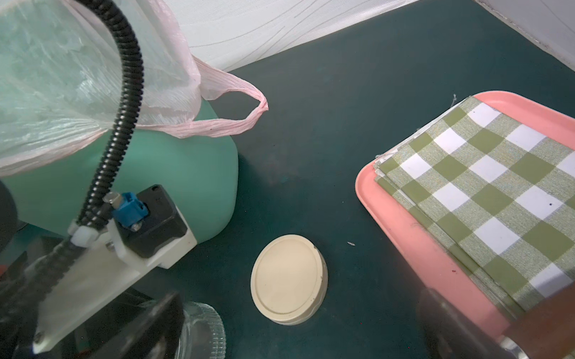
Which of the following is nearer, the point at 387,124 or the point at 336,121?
the point at 387,124

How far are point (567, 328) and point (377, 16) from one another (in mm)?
560

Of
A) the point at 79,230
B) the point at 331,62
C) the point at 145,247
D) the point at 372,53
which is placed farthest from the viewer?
the point at 331,62

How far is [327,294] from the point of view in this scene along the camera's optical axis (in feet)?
0.80

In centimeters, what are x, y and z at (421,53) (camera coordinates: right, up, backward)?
(22.9, 20.2, -39.0)

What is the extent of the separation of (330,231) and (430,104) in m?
0.22

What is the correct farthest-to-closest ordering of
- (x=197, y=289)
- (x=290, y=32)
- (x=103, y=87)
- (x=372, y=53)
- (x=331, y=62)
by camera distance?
(x=290, y=32) → (x=331, y=62) → (x=372, y=53) → (x=197, y=289) → (x=103, y=87)

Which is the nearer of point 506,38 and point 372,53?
point 506,38

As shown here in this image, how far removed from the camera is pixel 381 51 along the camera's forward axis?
1.418 feet

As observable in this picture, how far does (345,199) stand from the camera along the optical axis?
29.3cm

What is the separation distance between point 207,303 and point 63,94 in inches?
9.06

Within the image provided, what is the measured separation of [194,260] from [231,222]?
6.4cm

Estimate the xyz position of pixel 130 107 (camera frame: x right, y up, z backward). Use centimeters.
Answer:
(-8.0, 3.5, -12.5)

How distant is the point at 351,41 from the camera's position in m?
0.49

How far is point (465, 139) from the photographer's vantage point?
0.27 metres

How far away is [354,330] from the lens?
0.22 meters

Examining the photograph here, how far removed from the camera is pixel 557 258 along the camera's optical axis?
0.600ft

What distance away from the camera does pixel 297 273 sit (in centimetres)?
25.0

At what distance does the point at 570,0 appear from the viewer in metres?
0.31

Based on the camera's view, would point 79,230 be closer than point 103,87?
Yes

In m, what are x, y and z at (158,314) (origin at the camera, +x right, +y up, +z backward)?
(-0.043, -0.042, -0.084)

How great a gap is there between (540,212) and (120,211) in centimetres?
32.5

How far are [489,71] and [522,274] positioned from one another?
0.27 m
